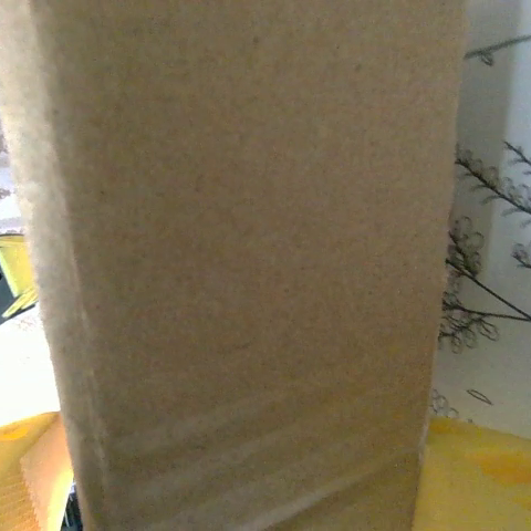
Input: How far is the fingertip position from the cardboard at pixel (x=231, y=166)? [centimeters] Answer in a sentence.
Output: The gap from the gripper tips to the cardboard at pixel (x=231, y=166) is around 6.3cm.
